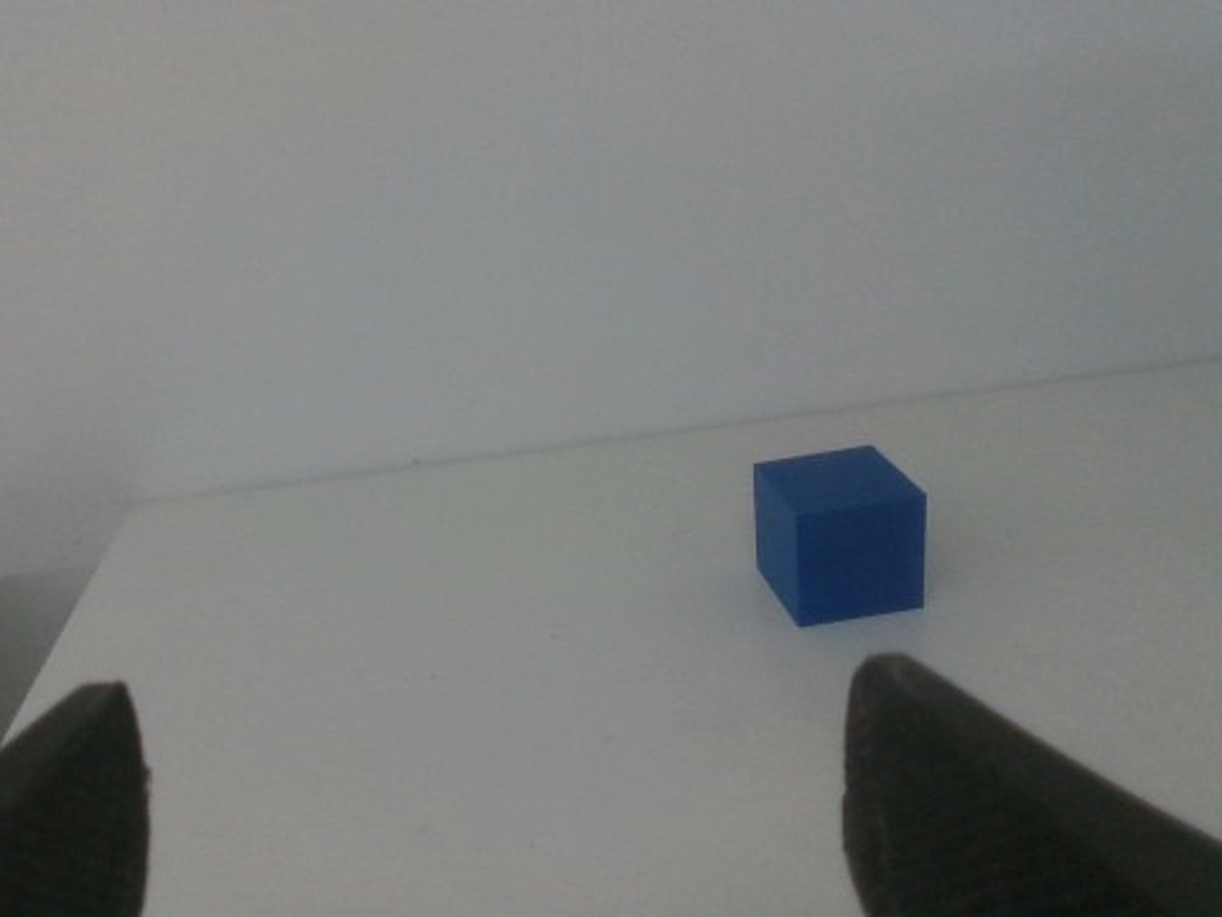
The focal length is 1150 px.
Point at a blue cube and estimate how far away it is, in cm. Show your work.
Pixel: (838, 538)
Endpoints: (757, 548), (925, 522)
Span in pixels = √((925 − 757)² + (548 − 522)²) = 170 px
True span ≈ 6.5 cm
Distance = focal length × true span ÷ span in pixels = 1150 × 6.5 ÷ 170 = 44.0 cm
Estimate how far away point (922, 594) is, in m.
0.441
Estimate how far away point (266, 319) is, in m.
0.594
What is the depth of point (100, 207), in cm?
56.9
